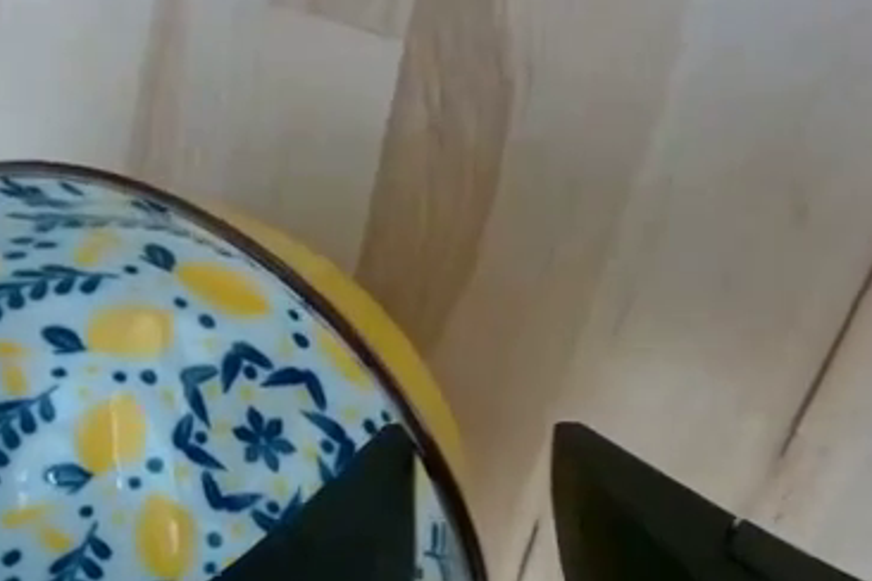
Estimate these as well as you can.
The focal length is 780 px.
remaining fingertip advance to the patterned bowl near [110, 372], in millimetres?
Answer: 41 mm
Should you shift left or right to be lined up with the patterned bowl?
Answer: left
